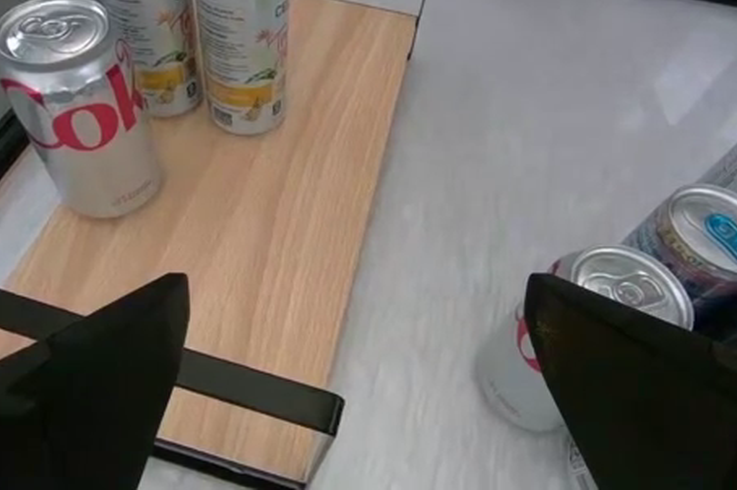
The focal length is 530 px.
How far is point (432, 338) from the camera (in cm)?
34.4
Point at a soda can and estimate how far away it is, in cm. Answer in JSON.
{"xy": [616, 271], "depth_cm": 24.7}
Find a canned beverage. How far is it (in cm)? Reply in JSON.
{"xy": [64, 59], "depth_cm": 24.4}
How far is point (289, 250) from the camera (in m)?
0.323
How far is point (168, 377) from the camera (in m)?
0.095
